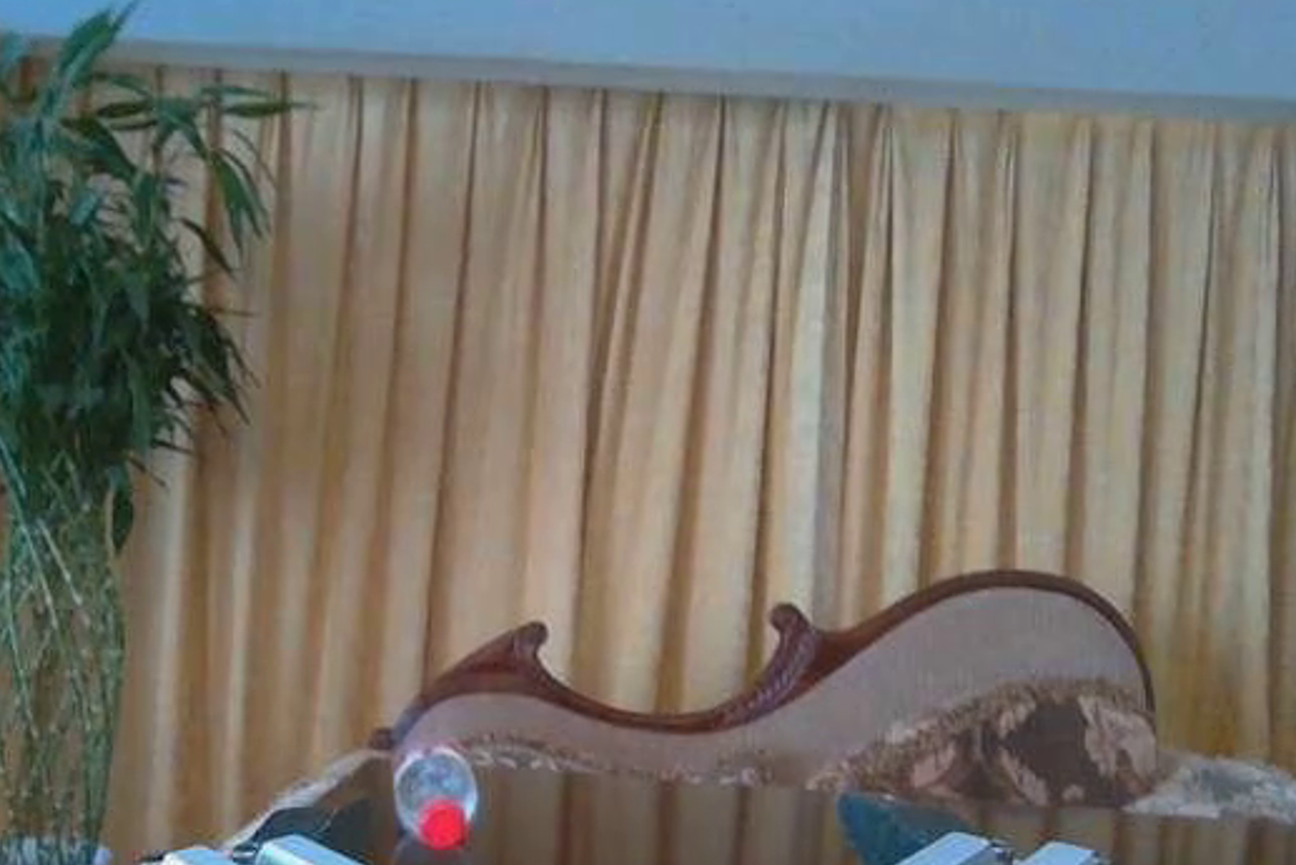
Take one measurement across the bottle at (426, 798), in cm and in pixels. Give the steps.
Real span ≈ 6.2 cm
Edges: (394, 798), (477, 798)
Span in pixels = 477 − 394 = 83 px
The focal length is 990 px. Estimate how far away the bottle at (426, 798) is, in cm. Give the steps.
Depth = focal length × real span / span in pixels = 990 × 6.2 / 83 = 74.0 cm
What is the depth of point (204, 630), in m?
2.73
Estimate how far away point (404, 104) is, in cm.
270.5
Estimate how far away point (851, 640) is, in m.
2.16
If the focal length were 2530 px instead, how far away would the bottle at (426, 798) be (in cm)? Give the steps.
Depth = focal length × real span / span in pixels = 2530 × 6.2 / 83 = 189.0 cm
